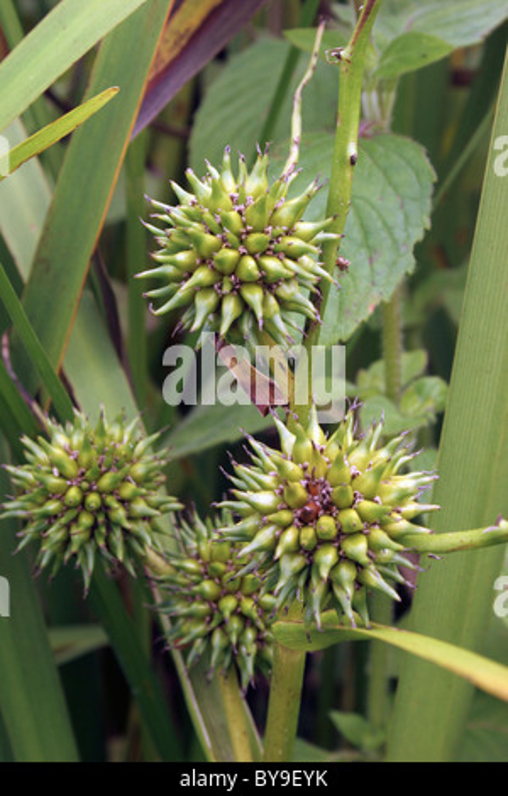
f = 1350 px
Depth to the plant stem near <378, 600>, please. I need it in cm. Digits only.
Answer:
19.6
Quick one: depth of the broad serrated leaf near <371, 222>, in cm? Digits only.
Answer:
18.9
which of the pale green leaf blade near <410, 53> and the spiky bur near <327, 515> does the camera see from farther away
Answer:
pale green leaf blade
